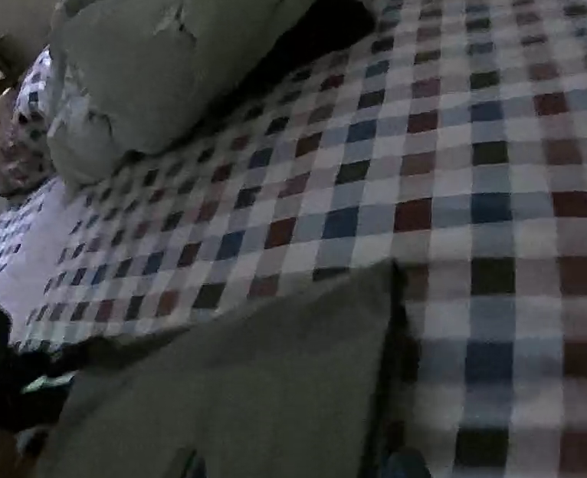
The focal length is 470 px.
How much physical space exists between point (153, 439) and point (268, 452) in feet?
0.268

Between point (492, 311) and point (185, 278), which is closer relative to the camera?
point (492, 311)

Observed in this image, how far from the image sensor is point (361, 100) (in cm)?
40.3

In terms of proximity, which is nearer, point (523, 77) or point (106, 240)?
point (523, 77)

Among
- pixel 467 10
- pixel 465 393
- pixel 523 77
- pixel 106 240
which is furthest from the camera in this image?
pixel 106 240

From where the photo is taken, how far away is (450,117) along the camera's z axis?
0.331 m

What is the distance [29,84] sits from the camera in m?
0.910

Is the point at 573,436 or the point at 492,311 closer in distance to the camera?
the point at 573,436

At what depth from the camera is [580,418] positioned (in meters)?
0.167

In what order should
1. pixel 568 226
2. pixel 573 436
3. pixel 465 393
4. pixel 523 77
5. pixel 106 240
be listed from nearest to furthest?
1. pixel 573 436
2. pixel 465 393
3. pixel 568 226
4. pixel 523 77
5. pixel 106 240

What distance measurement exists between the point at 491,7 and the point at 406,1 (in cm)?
11.9

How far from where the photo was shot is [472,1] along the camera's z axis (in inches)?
17.26

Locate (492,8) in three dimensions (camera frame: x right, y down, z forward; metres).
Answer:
(0.197, -0.247, 0.412)

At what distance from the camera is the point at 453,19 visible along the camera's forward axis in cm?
42.8

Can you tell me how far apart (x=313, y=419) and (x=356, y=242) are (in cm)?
12.5

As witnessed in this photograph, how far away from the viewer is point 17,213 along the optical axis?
3.043ft

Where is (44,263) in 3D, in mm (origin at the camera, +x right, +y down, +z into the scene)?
(-360, 21, 619)

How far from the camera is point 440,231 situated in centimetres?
27.0

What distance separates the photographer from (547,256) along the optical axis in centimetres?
22.6

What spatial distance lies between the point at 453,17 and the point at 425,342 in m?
0.364

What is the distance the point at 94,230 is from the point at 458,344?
0.493 m

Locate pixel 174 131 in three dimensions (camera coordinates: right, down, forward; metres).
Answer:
(-0.137, -0.129, 0.531)

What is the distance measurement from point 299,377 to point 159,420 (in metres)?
0.093
